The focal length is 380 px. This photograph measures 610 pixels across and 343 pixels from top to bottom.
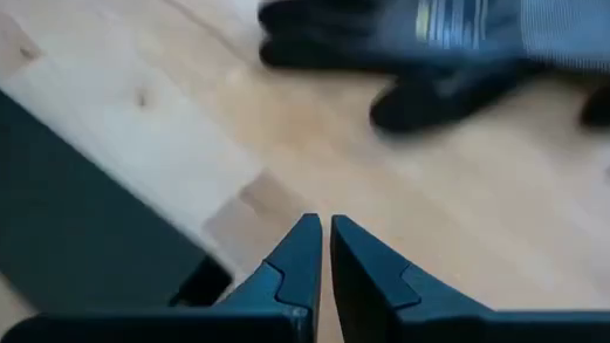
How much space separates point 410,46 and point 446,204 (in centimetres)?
9.5

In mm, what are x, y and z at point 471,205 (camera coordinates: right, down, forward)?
(81, 17, 188)

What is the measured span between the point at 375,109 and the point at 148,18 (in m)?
0.183

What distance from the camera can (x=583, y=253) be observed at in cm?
17.6

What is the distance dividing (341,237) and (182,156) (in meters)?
0.147

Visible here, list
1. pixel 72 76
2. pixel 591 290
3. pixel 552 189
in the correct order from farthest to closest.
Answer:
1. pixel 72 76
2. pixel 552 189
3. pixel 591 290

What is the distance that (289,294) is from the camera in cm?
6.1

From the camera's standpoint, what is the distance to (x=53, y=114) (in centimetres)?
23.2

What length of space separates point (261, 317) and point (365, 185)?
16.6 cm

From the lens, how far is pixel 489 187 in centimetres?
19.2

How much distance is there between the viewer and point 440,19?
22.8 cm

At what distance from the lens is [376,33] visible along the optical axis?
0.228 m

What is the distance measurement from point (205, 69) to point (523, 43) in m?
0.189

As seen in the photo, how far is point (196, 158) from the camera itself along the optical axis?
0.688 ft

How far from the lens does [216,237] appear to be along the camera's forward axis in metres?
0.186

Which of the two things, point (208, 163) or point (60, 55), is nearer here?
point (208, 163)

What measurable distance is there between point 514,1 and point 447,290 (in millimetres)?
224

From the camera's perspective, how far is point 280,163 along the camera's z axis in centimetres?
20.5

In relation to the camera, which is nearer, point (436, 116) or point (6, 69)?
point (436, 116)

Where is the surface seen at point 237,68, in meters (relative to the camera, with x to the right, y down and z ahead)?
(-0.044, -0.066, 0.242)

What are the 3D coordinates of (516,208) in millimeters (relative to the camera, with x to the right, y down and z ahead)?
(102, 18, 187)

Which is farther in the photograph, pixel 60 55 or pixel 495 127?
pixel 60 55

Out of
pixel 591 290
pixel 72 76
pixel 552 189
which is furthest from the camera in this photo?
pixel 72 76
